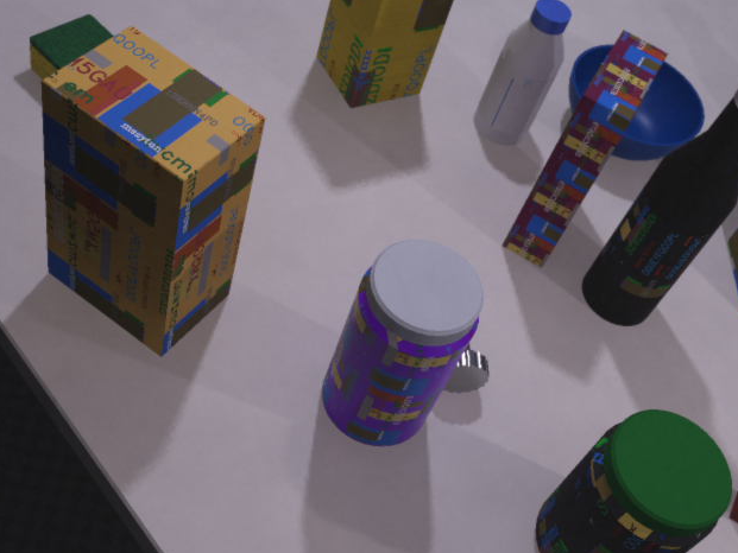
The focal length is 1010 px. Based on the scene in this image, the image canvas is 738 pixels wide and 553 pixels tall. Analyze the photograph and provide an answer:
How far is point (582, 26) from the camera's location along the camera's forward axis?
1014mm

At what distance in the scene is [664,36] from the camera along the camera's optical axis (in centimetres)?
103.8

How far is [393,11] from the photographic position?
79.0 cm

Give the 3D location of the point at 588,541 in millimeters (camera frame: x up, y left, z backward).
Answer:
(-159, -131, -597)

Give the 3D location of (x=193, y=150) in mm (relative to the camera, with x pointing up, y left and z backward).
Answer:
(69, 96, -554)

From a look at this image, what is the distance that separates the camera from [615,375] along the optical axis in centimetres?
75.8

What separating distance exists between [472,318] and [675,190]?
19.9cm

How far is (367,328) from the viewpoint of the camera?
587 mm

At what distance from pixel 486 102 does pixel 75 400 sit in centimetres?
42.6

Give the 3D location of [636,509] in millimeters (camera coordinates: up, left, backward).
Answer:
(-130, -149, -556)

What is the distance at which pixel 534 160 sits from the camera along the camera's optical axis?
87.9 cm

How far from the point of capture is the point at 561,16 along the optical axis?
793 mm

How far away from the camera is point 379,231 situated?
0.79 m

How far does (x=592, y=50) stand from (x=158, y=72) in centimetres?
46.7

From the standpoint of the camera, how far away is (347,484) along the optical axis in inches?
25.77

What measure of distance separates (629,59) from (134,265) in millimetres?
371
